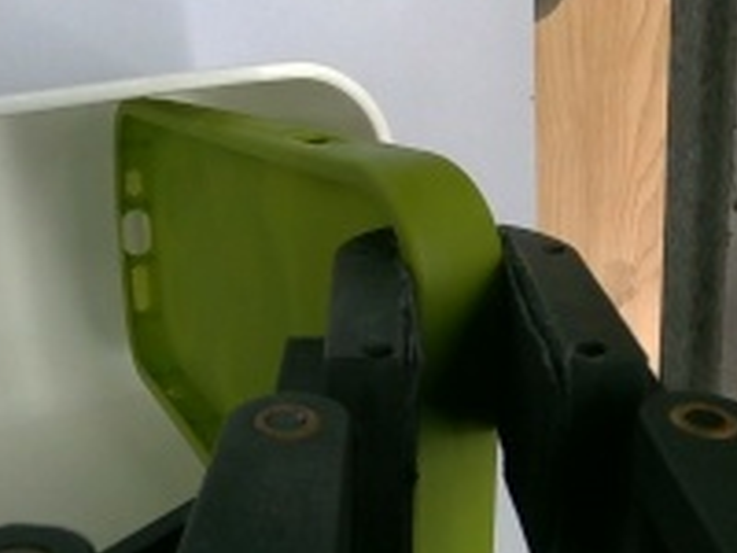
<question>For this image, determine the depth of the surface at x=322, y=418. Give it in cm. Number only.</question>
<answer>7.1</answer>
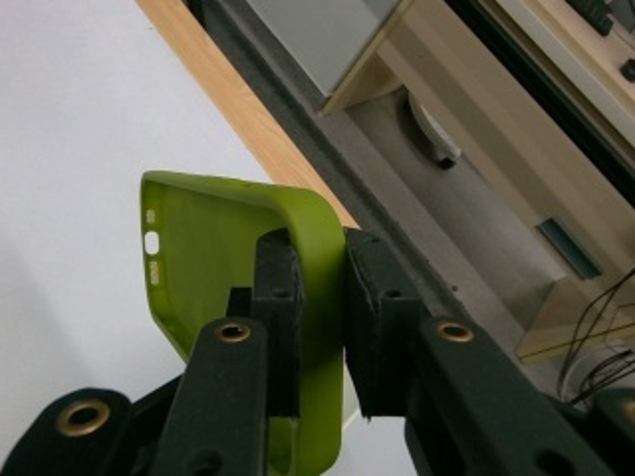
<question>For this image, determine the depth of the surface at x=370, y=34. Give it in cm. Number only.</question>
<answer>145.1</answer>
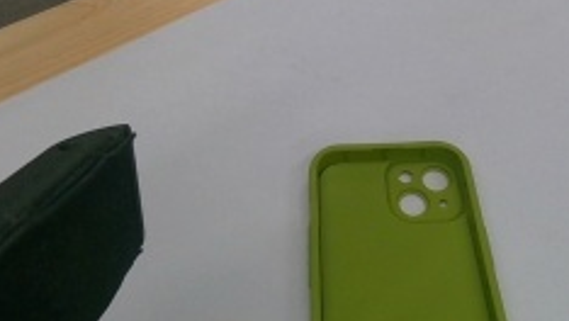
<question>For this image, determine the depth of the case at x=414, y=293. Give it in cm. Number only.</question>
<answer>22.0</answer>
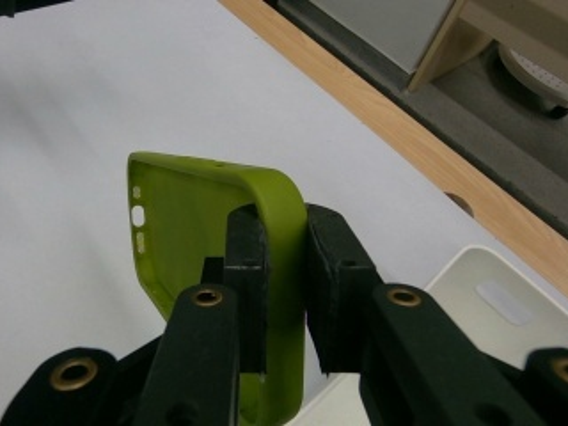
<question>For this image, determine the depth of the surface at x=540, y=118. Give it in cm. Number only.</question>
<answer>170.6</answer>
